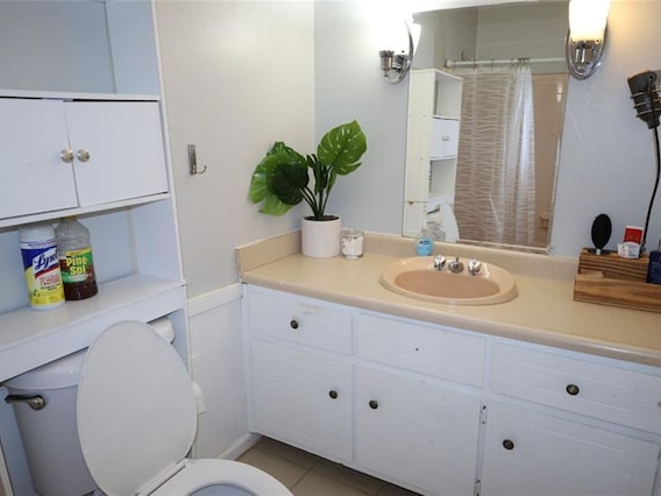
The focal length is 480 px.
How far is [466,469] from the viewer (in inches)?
61.5

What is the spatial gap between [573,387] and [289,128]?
4.65ft

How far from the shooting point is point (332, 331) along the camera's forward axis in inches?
67.1

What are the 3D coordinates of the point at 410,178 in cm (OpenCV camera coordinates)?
(33, -29, 199)

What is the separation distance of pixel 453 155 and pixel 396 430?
1.05 meters

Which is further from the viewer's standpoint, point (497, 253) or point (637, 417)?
point (497, 253)

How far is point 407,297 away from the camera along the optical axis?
1.58 meters

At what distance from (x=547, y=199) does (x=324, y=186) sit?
2.87 feet

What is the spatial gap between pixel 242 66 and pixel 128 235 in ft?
2.39

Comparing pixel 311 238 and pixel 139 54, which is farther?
pixel 311 238

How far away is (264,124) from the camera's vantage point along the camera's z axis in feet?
6.21

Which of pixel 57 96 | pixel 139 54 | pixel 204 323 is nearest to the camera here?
pixel 57 96

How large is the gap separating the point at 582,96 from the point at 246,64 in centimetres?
119

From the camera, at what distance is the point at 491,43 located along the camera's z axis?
5.68 feet

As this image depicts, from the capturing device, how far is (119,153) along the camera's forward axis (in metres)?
1.33

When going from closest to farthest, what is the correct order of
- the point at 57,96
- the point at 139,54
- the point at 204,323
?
the point at 57,96 → the point at 139,54 → the point at 204,323

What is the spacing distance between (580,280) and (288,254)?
1.15m

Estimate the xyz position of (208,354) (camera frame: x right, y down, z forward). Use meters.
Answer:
(-0.45, 0.40, 1.79)

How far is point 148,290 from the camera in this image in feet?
4.96

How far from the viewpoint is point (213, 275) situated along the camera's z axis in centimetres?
176

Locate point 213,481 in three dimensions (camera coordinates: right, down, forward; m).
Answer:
(-0.33, 0.65, 1.34)

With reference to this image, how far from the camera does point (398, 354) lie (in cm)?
159
